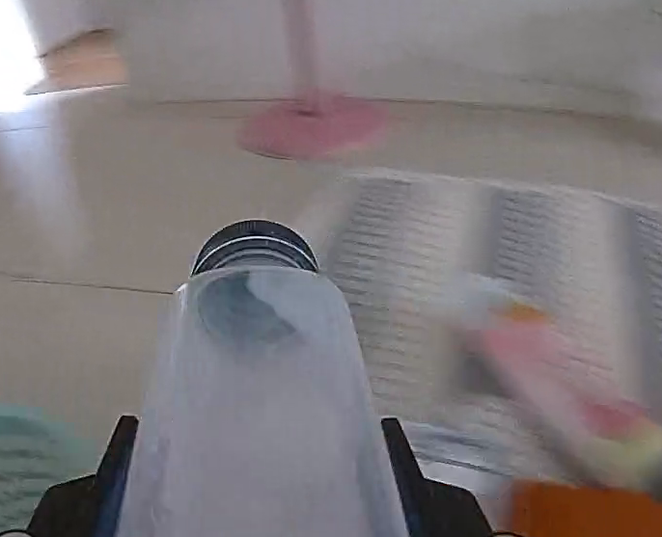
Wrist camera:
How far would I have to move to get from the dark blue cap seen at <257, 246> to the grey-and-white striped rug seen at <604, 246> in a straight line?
I get 0.397 m.

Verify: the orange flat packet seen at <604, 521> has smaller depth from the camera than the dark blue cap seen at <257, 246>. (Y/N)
N

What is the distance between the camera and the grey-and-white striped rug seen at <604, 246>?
Somewhere near 0.456 m.

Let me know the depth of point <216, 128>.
About 1.681 m.

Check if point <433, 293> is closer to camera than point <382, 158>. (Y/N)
Y

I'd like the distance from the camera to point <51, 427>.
0.433 m.

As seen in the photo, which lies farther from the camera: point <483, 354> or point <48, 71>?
Point <48, 71> lies farther out.

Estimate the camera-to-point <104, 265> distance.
Maybe 1.201 m.

